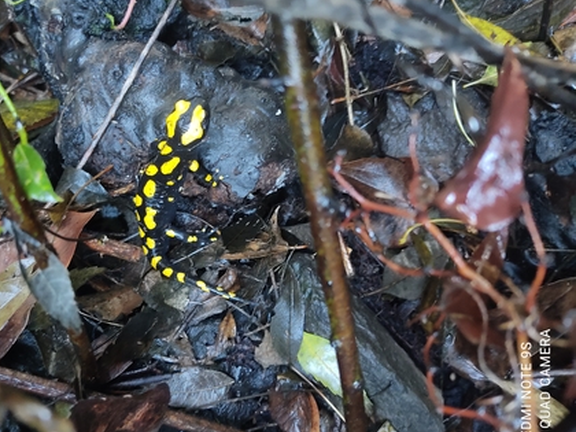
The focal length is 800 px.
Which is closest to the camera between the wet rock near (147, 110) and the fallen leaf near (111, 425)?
The fallen leaf.
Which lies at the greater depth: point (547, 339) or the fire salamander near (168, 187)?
The fire salamander near (168, 187).
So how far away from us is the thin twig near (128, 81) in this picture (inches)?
About 22 inches.
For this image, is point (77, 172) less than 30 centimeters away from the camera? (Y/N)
N.
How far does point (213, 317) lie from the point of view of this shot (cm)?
About 53 centimeters.
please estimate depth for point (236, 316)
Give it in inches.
About 21 inches.
